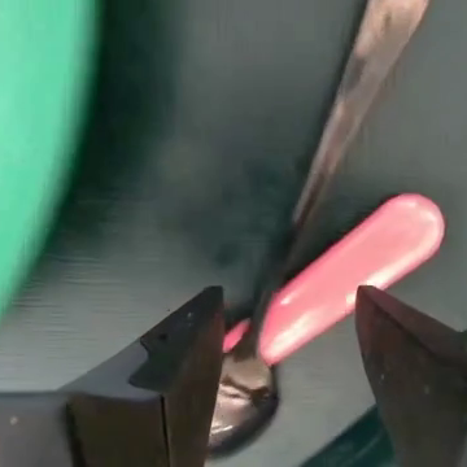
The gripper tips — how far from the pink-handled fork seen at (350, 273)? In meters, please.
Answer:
0.023 m.
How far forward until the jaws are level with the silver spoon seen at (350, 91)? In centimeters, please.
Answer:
2.8 cm.
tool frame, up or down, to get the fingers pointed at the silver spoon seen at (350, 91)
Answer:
Up.
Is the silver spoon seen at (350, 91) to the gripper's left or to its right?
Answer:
Right.
